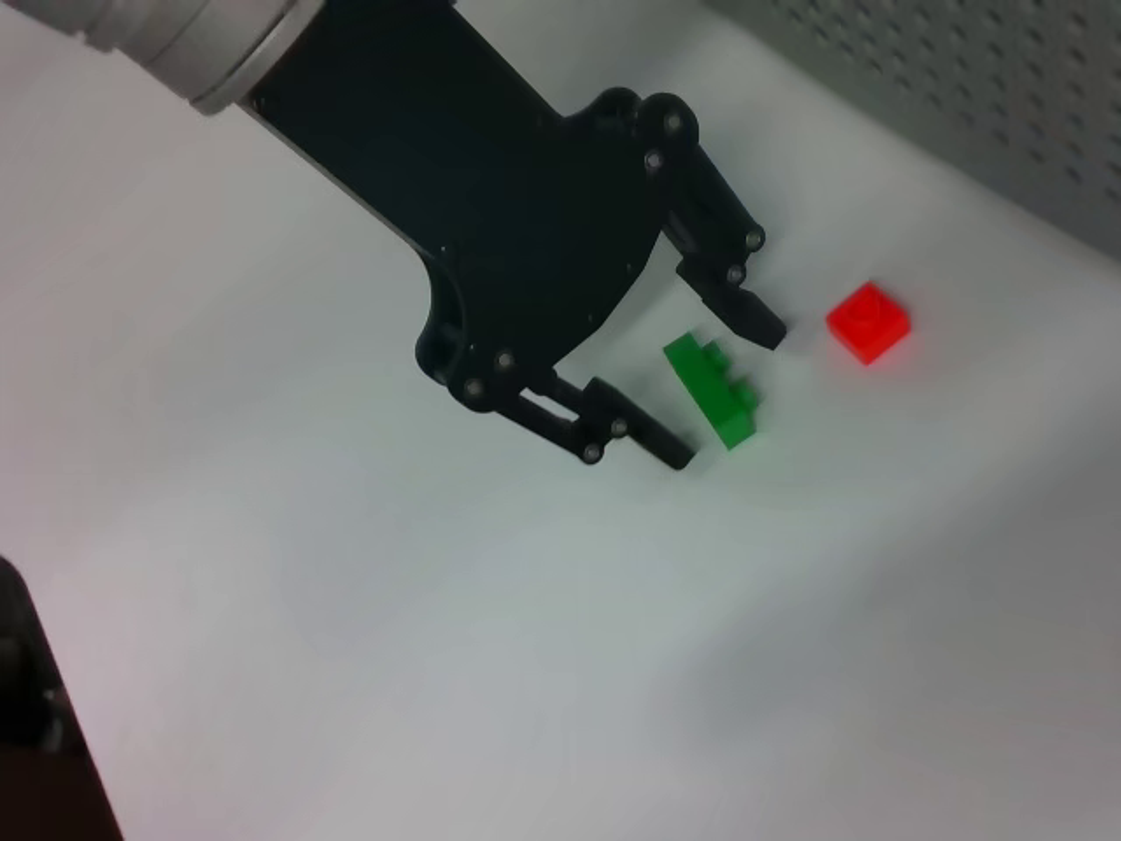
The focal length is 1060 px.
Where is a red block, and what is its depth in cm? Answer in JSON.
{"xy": [869, 323], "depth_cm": 28.7}
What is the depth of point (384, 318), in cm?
36.9
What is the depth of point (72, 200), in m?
0.466
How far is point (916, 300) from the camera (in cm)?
29.5
